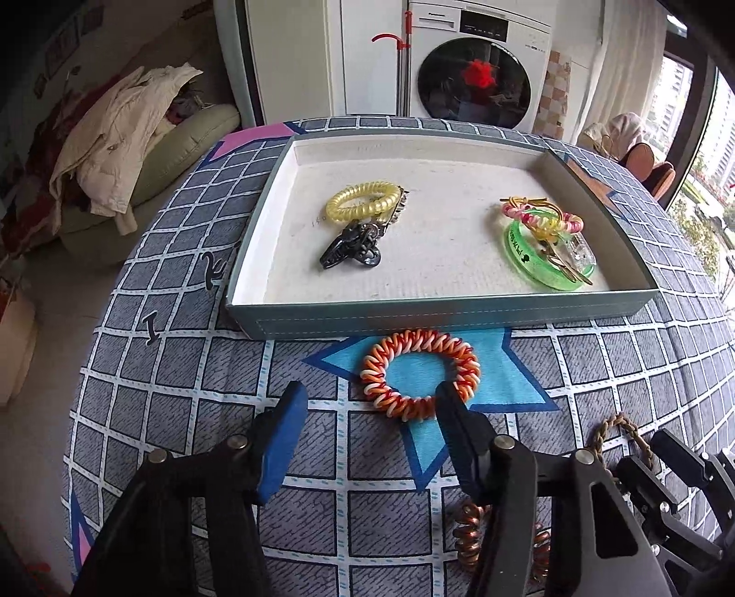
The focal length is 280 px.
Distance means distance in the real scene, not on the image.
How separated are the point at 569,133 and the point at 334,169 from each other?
58.38 inches

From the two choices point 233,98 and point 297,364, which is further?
point 233,98

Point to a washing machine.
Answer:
[478, 77]

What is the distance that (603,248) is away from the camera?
0.617ft

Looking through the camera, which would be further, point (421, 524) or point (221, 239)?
point (221, 239)

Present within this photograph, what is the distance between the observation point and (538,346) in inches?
5.87

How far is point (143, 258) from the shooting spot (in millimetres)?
205

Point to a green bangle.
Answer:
(542,261)

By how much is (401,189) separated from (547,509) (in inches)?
9.43

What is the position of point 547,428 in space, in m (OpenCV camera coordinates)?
(0.095, 0.062, 0.123)

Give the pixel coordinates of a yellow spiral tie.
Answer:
[365, 201]

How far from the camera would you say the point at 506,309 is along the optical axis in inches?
5.32

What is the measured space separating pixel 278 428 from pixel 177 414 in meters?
0.098

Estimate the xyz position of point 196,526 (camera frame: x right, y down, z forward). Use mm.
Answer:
(-90, 110, 95)

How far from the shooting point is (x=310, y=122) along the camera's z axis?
33.8cm

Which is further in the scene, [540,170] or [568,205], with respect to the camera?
[540,170]

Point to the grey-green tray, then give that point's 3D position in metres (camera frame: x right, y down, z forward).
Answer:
(441, 316), at (0.035, 0.001, 0.138)

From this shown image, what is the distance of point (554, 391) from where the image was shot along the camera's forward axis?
0.134 metres

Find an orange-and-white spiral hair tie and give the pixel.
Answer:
(421, 374)

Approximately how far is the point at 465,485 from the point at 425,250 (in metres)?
0.150

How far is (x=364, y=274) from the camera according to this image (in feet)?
0.579

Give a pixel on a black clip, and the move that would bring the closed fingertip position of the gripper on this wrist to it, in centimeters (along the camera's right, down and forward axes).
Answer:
(352, 243), offset (-1.1, -7.8, 4.0)

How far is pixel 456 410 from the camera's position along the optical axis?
0.093 meters
